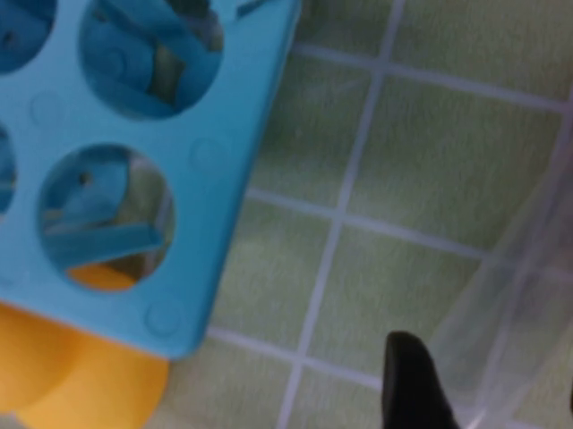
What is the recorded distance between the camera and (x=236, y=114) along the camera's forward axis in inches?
3.62

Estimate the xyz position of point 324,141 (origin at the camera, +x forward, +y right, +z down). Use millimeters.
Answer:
(156, 13, -23)

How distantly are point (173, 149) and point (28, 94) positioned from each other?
28 mm

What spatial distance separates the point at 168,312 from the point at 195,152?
0.028 metres

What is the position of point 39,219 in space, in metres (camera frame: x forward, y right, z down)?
(0.099, -0.043, 0.000)

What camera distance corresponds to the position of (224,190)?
0.093 meters

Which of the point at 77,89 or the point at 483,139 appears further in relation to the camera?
the point at 483,139

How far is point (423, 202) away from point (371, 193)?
1.5cm

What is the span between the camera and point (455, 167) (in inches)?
5.95

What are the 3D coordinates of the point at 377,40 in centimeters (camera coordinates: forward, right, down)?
(15.2, 2.7, -5.1)

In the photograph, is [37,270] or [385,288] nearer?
[37,270]

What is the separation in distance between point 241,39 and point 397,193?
7.7 centimetres

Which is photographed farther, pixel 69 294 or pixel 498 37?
pixel 498 37

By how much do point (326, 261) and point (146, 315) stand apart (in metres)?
0.073

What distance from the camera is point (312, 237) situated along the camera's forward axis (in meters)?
0.158

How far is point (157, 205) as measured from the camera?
0.500 ft

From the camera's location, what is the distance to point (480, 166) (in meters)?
0.150

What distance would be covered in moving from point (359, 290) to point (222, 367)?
0.164ft

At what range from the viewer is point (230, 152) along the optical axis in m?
0.092

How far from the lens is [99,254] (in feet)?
0.370

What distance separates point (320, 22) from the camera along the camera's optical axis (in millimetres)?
154
